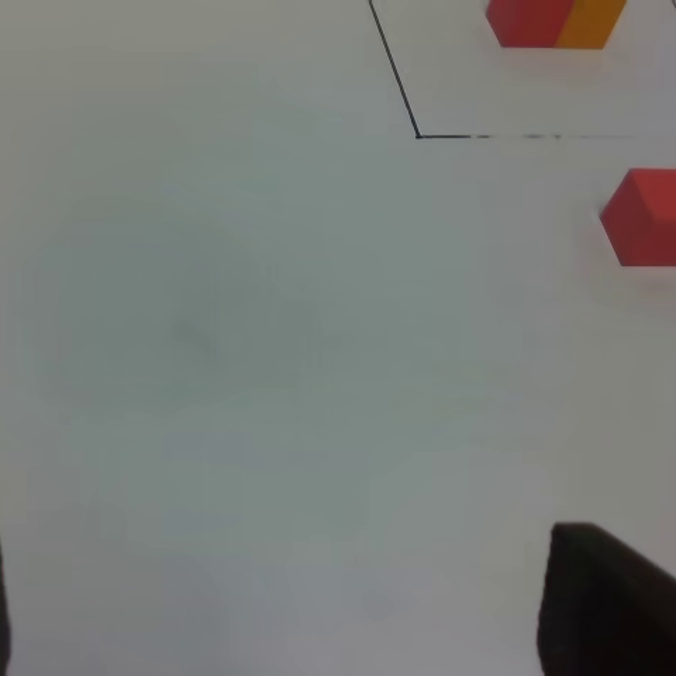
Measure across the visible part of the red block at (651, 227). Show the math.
Actual span ≈ 5.4 cm
Endpoints: (651, 168), (651, 265)
Span in pixels = 265 − 168 = 97 px
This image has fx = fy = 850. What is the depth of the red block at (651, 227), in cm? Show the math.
Distance = focal length × actual span ÷ span in pixels = 850 × 5.4 ÷ 97 = 47.3 cm
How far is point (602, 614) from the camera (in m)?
0.105
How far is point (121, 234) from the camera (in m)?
0.476
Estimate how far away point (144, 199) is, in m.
0.494
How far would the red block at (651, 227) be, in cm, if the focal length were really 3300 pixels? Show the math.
Distance = focal length × actual span ÷ span in pixels = 3300 × 5.4 ÷ 97 = 183.7 cm
